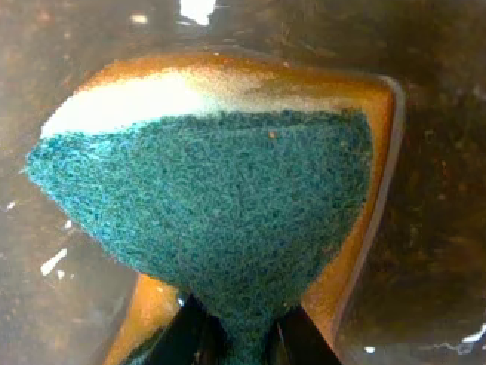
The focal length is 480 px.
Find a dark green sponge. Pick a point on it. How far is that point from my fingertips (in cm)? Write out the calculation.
Where the fingertips would meet: at (239, 310), depth ≈ 9.5 cm
Dark green sponge: at (217, 199), depth ≈ 7.5 cm
Forward = object depth − fingertip depth = 7.5 − 9.5 = -2.0 cm
Right of the fingertips ≈ -0.3 cm
Down from the fingertips ≈ -2.4 cm
Total distance = √(forward² + right² + down²) = √((-2.0)² + (-0.3)² + (-2.4)²) = 3.1 cm
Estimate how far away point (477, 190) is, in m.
0.089
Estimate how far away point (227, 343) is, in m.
0.074
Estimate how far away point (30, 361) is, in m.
0.118
